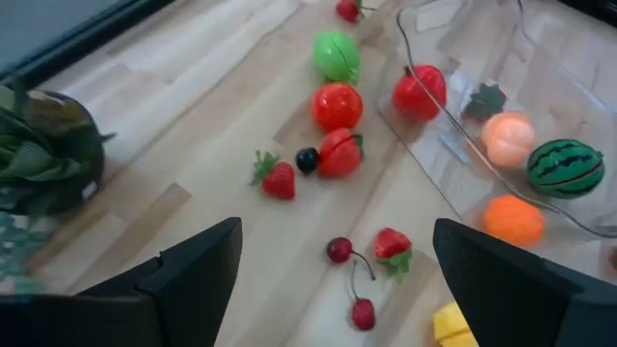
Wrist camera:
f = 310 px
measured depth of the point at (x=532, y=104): 41.4 centimetres
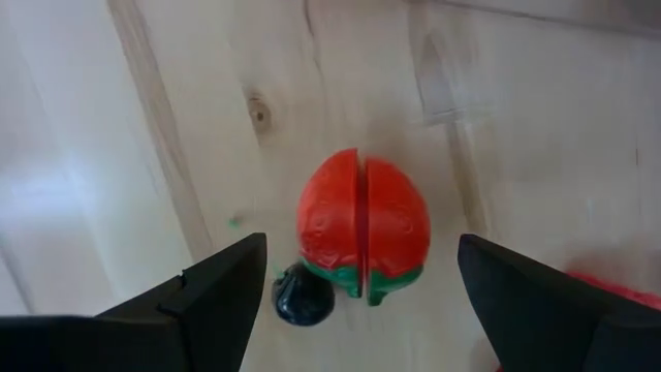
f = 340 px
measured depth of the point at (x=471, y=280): 9.8 centimetres
